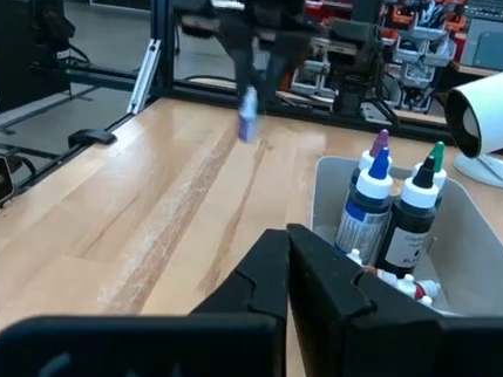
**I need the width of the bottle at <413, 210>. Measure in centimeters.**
3.3 cm

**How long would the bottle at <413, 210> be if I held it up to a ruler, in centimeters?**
10.5 cm

